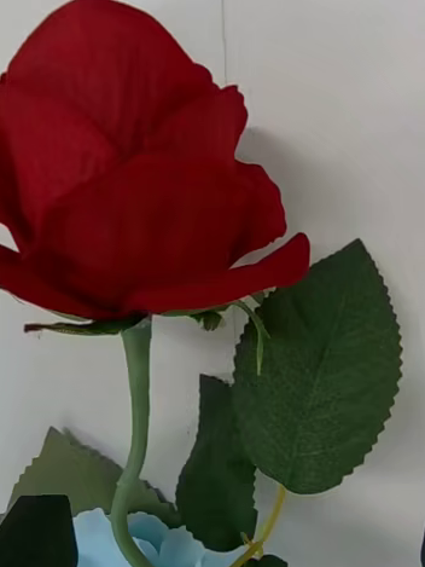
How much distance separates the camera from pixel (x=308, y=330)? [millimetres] around 130 millimetres
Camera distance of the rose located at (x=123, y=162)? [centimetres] around 9.3 centimetres
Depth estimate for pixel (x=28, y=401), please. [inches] around 8.0 inches
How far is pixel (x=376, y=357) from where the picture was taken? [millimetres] around 125 millimetres
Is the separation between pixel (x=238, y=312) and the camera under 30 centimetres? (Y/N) Y
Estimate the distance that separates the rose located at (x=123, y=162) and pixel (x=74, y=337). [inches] around 4.4 inches
